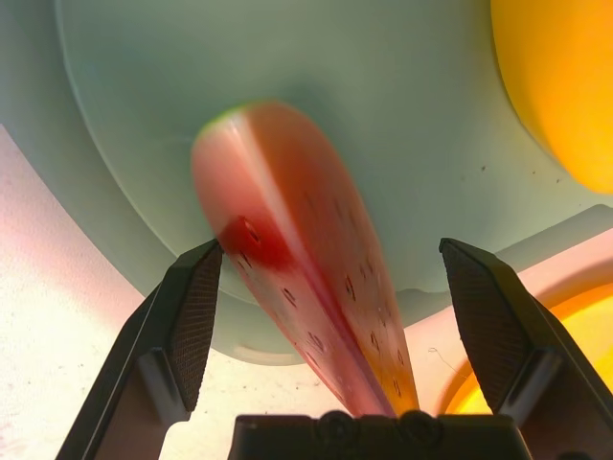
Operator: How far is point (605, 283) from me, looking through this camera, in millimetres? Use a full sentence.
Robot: Point (605, 283) appears at a camera distance of 189 mm.
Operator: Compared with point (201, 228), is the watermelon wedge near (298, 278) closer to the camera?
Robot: yes
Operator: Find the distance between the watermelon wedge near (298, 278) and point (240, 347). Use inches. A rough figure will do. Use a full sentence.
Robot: A string stretched from the watermelon wedge near (298, 278) to point (240, 347) would measure 3 in.
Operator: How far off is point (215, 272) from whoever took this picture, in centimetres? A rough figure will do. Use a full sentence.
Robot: The z-distance from the camera to point (215, 272) is 12 cm.
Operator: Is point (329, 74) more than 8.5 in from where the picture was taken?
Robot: no
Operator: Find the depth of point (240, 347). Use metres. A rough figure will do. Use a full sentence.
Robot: From the lens, point (240, 347) is about 0.15 m away.
